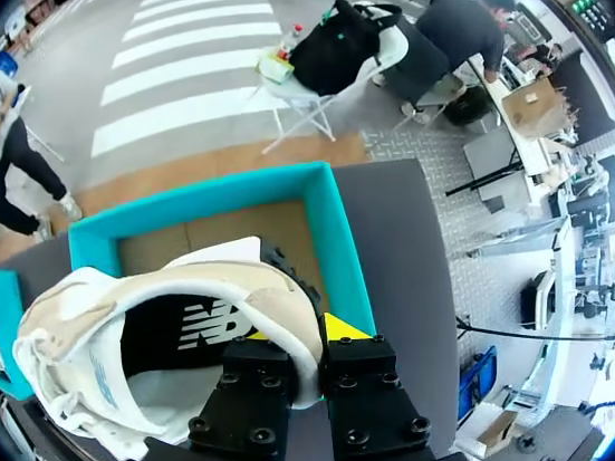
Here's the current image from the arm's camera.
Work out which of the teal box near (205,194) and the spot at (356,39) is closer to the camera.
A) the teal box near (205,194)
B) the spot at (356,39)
A

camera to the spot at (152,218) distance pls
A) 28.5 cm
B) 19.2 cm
A

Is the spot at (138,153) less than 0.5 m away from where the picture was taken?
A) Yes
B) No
B

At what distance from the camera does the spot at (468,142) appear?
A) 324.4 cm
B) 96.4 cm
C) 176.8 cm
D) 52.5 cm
C

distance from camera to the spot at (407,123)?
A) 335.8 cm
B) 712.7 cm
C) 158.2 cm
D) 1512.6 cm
C

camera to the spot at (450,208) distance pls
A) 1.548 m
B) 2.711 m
A

